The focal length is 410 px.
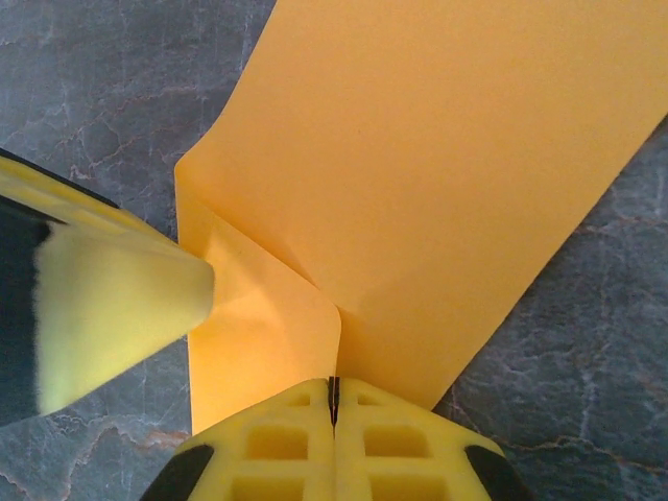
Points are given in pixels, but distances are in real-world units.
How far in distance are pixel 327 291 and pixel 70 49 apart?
15.3cm

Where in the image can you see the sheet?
(449, 157)

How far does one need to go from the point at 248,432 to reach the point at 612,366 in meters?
0.064

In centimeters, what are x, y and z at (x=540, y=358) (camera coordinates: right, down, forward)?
(3.8, 2.1, 7.7)

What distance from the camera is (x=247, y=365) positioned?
0.352 ft

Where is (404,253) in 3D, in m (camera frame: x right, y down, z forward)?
(0.015, 0.001, 0.090)

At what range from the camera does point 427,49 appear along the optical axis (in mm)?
91

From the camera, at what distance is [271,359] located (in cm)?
10.4

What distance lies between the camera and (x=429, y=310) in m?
0.087

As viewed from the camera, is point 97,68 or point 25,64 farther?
point 25,64

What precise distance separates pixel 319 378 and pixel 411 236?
0.040 m

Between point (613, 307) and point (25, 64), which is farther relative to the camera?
point (25, 64)

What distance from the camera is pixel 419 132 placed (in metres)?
0.090

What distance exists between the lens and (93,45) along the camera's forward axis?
0.511 feet

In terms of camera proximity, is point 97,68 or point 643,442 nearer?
point 643,442

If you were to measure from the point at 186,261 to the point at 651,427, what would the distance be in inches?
3.76

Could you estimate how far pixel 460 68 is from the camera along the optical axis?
0.284 feet

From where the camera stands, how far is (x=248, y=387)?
0.349 ft
